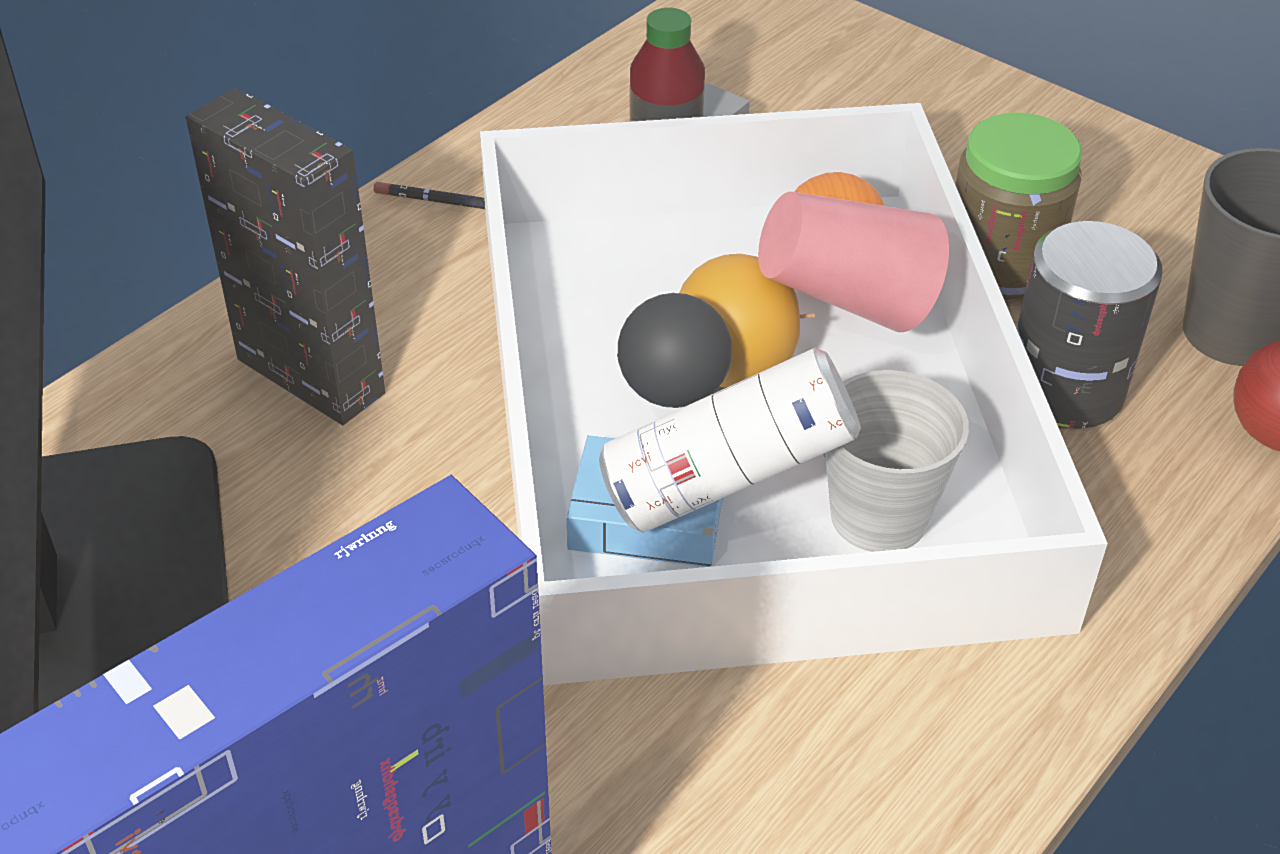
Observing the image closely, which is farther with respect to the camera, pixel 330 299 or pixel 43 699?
pixel 330 299

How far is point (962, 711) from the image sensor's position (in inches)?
35.13

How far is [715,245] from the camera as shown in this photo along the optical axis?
3.804 feet

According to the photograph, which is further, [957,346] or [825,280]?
[957,346]

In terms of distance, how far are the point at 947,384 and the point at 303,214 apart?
0.412 metres

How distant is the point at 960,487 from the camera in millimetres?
1002

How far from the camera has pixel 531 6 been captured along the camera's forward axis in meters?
3.068

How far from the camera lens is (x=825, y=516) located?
98.5cm

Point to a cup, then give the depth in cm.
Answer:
[857,256], 98.6 cm

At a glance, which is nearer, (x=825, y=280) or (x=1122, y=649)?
(x=1122, y=649)

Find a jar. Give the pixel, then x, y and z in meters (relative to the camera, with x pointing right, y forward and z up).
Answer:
(1018,189), at (0.237, 1.059, 0.148)

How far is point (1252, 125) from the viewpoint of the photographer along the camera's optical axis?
283.0 centimetres

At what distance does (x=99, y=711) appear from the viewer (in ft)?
1.747

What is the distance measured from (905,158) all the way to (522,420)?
38.9 centimetres

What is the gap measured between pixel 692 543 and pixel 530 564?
1.208 feet

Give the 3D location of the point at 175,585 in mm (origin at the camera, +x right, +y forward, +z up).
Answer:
(-256, 934, -87)

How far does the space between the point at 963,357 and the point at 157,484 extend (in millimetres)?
500

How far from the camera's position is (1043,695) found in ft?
2.954

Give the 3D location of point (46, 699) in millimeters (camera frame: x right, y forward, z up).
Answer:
(-308, 879, -141)
